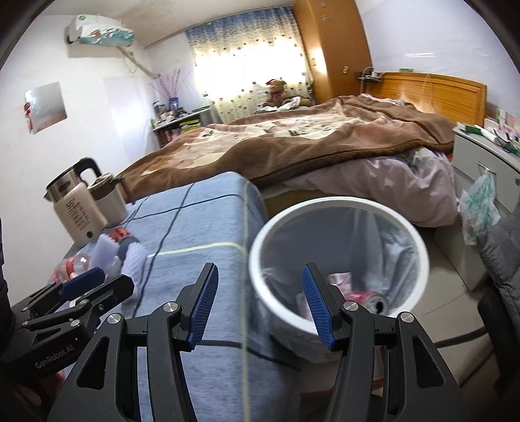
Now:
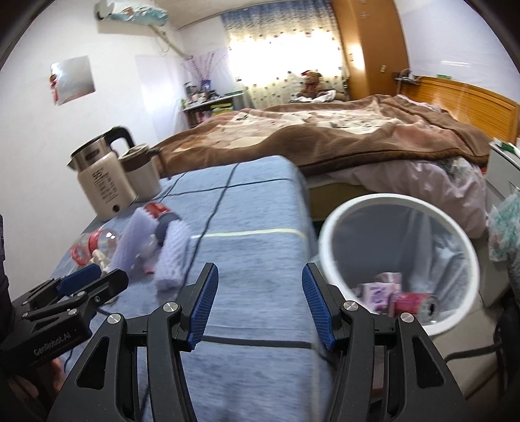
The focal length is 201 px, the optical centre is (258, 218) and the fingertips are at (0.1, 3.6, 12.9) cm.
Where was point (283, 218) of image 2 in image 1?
[224, 232]
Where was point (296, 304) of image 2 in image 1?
[226, 309]
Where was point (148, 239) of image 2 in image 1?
[111, 261]
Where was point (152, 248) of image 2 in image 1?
[116, 268]
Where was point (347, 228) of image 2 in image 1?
[285, 235]
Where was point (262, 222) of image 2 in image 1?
[205, 238]
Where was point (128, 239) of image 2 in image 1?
[95, 262]
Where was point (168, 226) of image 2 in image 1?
[128, 248]
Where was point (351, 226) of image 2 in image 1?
[290, 233]
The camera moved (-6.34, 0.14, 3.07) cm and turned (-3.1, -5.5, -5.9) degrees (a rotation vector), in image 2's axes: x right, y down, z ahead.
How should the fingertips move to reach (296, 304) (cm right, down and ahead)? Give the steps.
Same point in image 1: (226, 309)
Lens distortion: too large to triangulate
Depth ≈ 18.3 cm
Right of the camera ≈ 3.7 cm
Down from the camera ≈ 8.5 cm
From the fingertips = (right, down, depth) − fingertips = (3.7, 8.5, 18.3) − (0.1, 3.6, 12.9) = (3.6, 4.9, 5.4) cm
Is that point where the fingertips would close? no
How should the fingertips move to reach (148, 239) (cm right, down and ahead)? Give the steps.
Same point in image 1: (111, 261)
Lens distortion: too large to triangulate
Depth ≈ 26.7 cm
Right of the camera ≈ -16.5 cm
Down from the camera ≈ 3.1 cm
From the fingertips = (right, down, depth) − fingertips = (-16.5, 3.1, 26.7) − (0.1, 3.6, 12.9) = (-16.6, -0.5, 13.8) cm
Is that point where the fingertips would close? no
